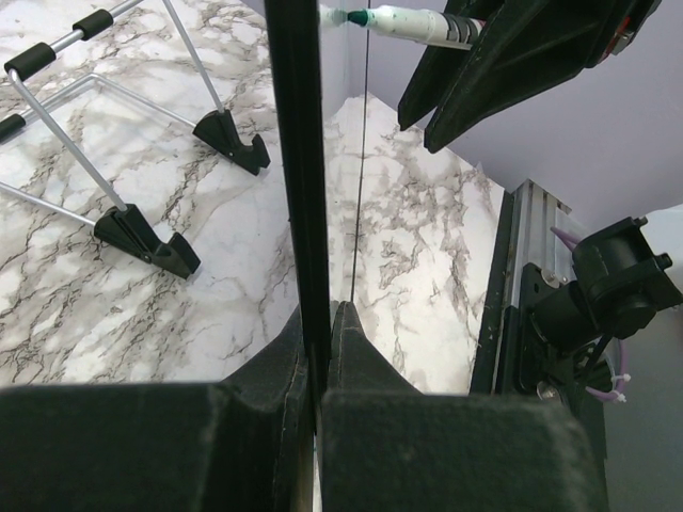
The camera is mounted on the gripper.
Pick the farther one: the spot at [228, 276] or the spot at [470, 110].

spot at [228, 276]

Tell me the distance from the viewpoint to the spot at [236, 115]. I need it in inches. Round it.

18

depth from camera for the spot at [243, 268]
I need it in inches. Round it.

14

